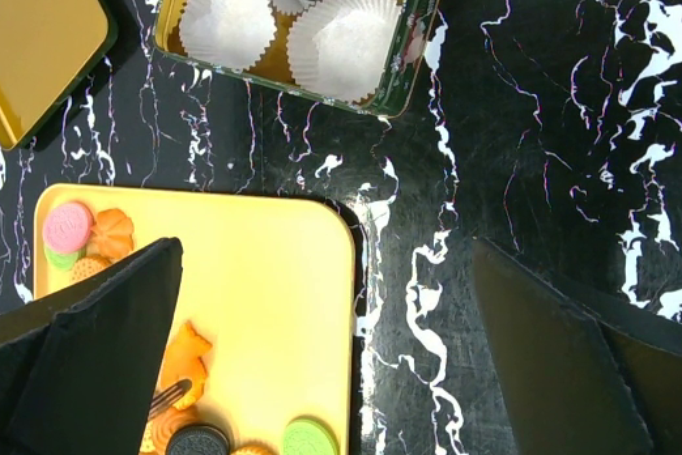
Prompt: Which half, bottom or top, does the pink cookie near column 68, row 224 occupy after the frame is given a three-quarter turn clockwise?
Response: bottom

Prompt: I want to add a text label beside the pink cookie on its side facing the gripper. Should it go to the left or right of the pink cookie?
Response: right

